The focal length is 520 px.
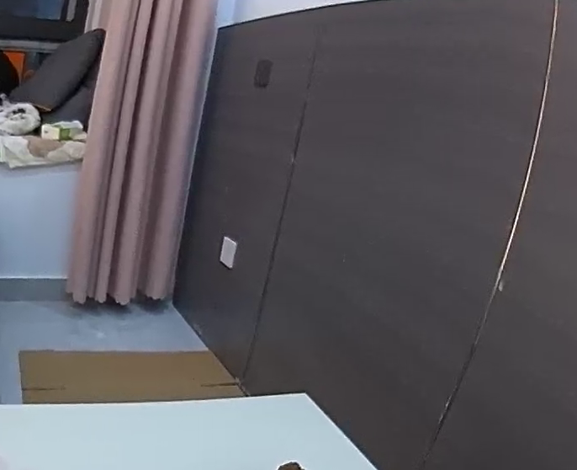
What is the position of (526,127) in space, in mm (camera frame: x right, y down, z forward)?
(419, -211, 834)

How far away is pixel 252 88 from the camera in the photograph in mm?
1683

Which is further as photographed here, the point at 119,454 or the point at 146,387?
the point at 146,387

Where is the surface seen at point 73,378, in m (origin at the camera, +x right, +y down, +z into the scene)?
(-0.621, 0.404, 1.365)

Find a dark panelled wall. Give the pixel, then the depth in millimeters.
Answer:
(494, 225), 876 millimeters

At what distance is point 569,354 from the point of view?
71.7cm

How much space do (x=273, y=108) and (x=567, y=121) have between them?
94.9 centimetres

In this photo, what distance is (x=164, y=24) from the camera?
1.695 meters

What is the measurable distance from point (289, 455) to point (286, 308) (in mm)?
855

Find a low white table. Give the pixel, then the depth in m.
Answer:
(142, 446), 0.492 m

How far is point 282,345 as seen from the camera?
1401 mm

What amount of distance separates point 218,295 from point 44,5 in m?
1.884

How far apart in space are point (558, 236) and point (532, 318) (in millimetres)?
141

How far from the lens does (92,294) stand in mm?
1817

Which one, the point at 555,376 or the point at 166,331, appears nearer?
the point at 555,376

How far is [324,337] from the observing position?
1249mm

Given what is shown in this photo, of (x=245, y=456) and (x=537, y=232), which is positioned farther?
(x=537, y=232)

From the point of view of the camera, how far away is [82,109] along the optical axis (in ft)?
6.189

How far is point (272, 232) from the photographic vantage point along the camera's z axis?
151.0 centimetres
